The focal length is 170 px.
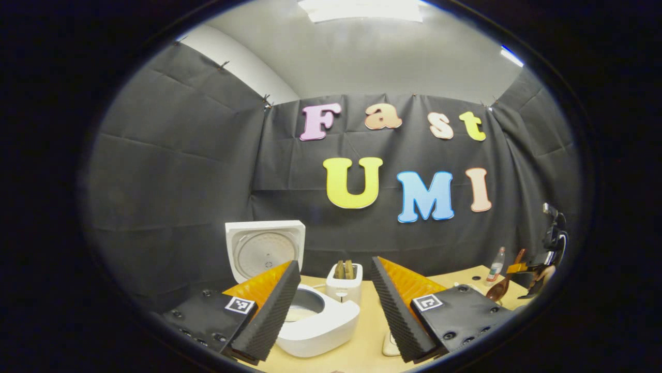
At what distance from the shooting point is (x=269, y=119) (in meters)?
1.259

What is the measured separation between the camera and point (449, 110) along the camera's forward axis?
0.912 meters

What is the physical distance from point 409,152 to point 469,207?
0.575 metres

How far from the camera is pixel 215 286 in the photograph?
63.7 centimetres

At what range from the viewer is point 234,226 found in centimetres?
37.6

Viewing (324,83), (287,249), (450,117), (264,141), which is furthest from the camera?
(324,83)

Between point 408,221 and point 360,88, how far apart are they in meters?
2.815

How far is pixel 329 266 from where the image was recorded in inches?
36.51

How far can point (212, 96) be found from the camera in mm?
678

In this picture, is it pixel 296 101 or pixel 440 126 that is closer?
pixel 440 126

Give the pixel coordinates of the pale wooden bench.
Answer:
(364, 331)

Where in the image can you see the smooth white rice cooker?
(318, 323)

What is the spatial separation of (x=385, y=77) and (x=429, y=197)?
248.7 cm

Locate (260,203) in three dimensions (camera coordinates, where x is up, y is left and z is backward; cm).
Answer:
(-11.6, 51.1, -108.4)

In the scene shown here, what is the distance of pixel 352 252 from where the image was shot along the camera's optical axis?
2.996 ft

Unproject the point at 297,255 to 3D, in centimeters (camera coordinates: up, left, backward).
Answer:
(-26.2, 12.4, -52.5)

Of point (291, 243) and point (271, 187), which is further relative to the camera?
point (271, 187)

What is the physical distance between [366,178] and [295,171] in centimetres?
47.2

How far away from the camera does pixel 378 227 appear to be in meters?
0.905
